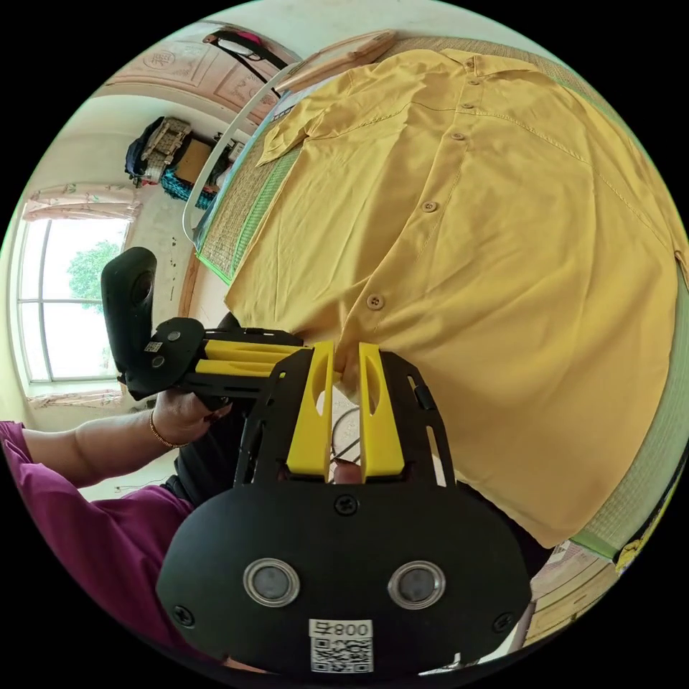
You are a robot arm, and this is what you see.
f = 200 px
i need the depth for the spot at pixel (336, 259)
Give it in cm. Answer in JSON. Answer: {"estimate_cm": 24.9}
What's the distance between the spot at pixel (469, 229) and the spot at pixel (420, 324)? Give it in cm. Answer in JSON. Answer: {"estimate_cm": 11.9}
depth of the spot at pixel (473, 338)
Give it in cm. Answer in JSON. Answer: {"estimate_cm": 17.7}
